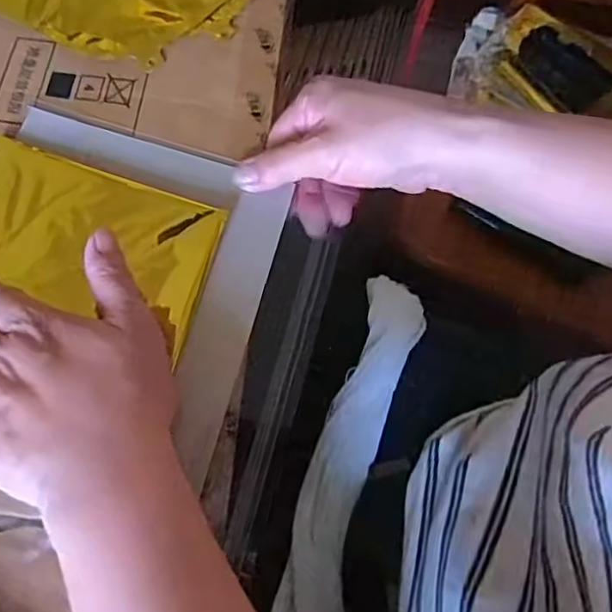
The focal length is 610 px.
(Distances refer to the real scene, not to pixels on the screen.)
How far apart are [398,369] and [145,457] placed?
32.7cm

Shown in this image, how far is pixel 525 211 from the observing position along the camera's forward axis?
334 mm

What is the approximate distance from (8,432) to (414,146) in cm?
22.9

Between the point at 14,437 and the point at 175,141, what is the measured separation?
0.591 ft

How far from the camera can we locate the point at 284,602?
53.8 centimetres

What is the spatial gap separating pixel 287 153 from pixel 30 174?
0.14 meters

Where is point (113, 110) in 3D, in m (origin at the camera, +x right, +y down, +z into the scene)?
(-0.115, -0.116, 0.341)

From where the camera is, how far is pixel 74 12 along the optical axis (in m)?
0.35

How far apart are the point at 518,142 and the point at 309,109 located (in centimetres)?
10.5

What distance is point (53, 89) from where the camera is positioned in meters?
0.34

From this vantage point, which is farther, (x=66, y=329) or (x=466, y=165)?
(x=466, y=165)

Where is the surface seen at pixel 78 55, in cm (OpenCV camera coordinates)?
(-14.1, -15.5, 34.7)

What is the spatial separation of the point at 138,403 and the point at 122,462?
2.4 centimetres

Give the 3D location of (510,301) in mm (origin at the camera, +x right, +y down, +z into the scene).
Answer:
(209, -11, 693)

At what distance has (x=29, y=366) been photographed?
26.0cm

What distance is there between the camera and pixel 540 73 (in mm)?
763

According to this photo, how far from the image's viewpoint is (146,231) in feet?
1.03

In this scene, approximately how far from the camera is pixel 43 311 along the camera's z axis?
10.85 inches

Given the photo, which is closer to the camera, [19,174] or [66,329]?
[66,329]

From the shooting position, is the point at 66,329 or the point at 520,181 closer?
the point at 66,329

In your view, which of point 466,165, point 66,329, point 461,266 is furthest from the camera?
point 461,266

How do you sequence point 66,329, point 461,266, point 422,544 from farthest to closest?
point 461,266, point 422,544, point 66,329

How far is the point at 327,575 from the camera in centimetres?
54.4
